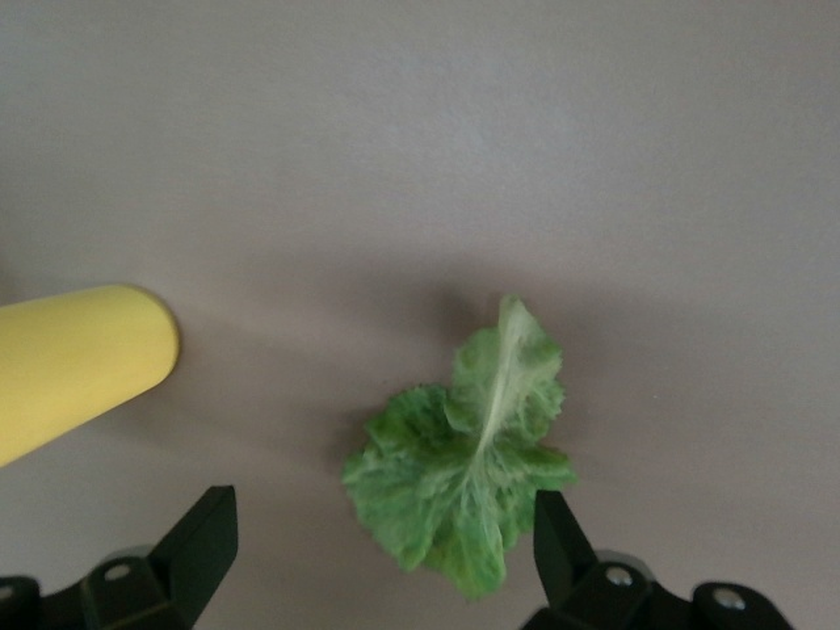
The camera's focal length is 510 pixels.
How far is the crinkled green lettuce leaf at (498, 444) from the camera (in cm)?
30.1
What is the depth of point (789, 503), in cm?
27.6
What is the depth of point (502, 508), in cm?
27.9
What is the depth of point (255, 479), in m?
0.30
